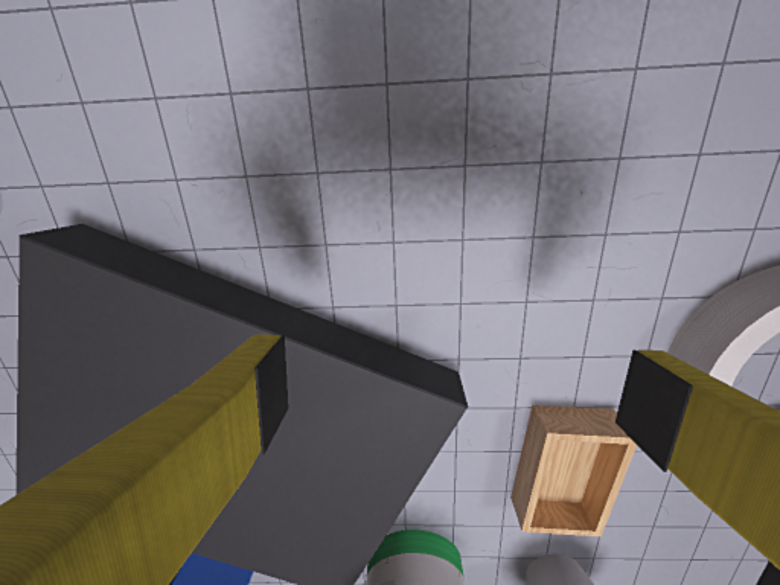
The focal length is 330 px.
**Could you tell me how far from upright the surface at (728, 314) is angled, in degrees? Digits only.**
0

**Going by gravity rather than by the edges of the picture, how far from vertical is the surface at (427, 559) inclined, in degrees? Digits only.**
1

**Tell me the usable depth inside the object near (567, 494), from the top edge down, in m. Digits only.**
0.017

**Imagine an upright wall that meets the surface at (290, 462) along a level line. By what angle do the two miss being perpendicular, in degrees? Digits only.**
0

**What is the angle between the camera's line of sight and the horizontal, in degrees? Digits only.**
69

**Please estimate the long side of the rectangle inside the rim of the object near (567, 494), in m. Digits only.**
0.065

